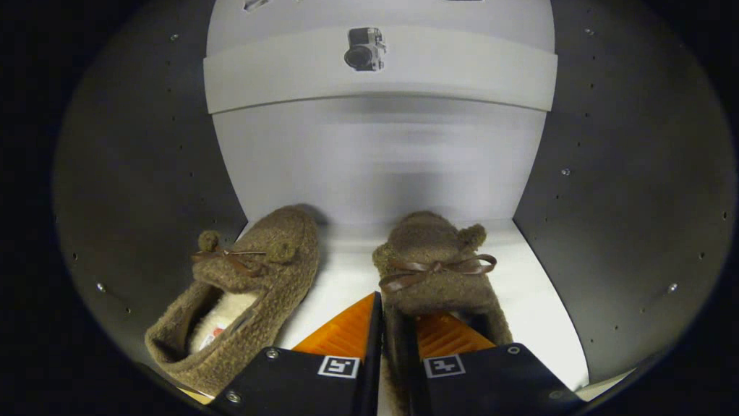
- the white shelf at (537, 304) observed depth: 16.0 cm
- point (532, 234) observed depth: 21.7 cm
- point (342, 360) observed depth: 6.8 cm
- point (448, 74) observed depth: 16.1 cm
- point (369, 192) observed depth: 24.2 cm
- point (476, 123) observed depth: 18.7 cm
